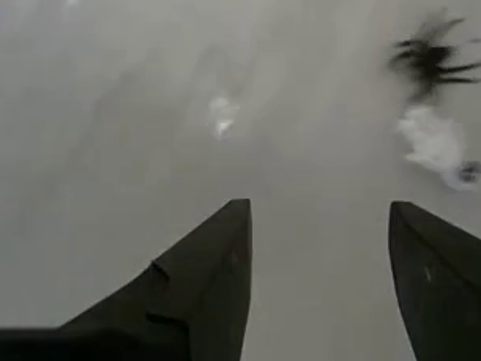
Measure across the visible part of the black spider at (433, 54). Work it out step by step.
Real size ≈ 2.3 cm
Edge pixels: (420, 27), (447, 84)
Size in the image = √((447 - 420)² + (84 - 27)²) = 63 px
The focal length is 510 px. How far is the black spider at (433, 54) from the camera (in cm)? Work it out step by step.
Distance from the camera = focal length · real size / size in the image = 510 · 2.3 / 63 = 18.6 cm
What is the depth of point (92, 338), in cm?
3.5
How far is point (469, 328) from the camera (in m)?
0.071
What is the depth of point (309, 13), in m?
0.170
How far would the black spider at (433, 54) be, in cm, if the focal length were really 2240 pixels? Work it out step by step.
Distance from the camera = focal length · real size / size in the image = 2240 · 2.3 / 63 = 81.8 cm
